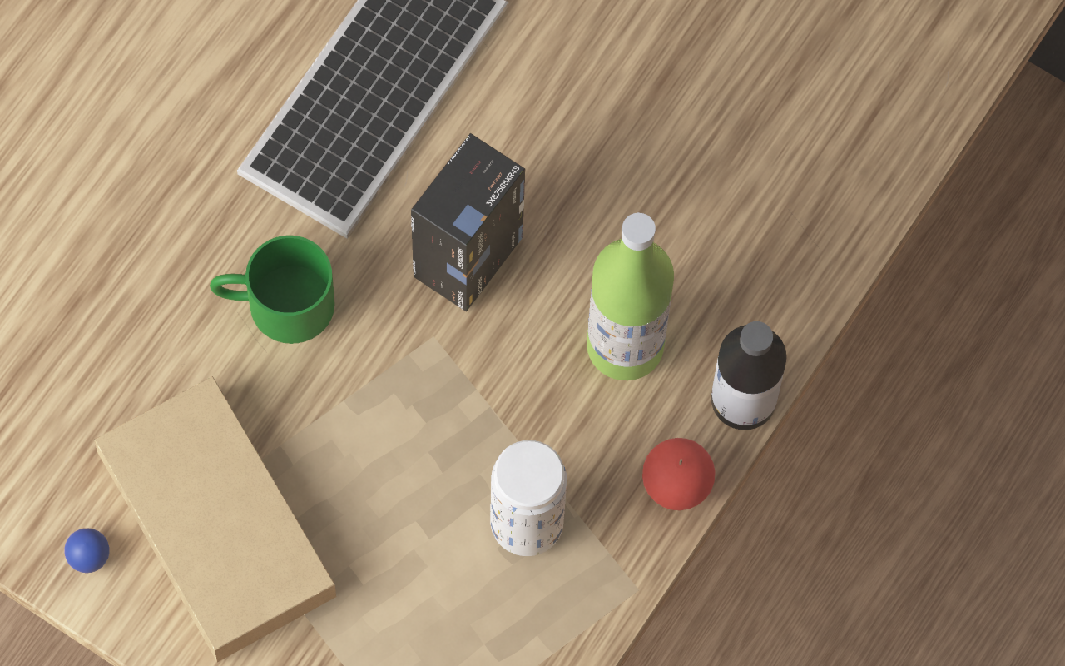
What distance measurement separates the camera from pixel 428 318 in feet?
11.895

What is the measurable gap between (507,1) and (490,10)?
2.1cm

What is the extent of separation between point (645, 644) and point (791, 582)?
7.36 inches

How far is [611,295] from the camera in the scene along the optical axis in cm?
342.5

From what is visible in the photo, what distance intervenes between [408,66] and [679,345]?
0.397 metres

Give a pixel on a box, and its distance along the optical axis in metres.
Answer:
[468,221], 3.473 metres

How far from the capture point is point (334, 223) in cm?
364.4

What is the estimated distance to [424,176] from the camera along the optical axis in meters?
3.678

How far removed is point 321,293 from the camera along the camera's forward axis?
3628mm

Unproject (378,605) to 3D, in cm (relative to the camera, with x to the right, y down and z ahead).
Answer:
(-14.7, 26.0, 352.1)

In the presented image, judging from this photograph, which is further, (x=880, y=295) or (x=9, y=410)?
(x=880, y=295)

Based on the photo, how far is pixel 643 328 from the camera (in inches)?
136.81

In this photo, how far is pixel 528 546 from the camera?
3.506 meters

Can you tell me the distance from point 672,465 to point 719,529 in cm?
80.5

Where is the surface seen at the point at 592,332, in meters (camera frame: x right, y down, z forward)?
(0.058, 0.000, 3.544)

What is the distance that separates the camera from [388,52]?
3.707 metres

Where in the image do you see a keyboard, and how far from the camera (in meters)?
(366,104), 3.687 meters

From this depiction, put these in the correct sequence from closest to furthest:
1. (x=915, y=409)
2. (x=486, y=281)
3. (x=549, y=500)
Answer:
(x=549, y=500), (x=486, y=281), (x=915, y=409)

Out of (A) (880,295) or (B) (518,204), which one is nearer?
(B) (518,204)
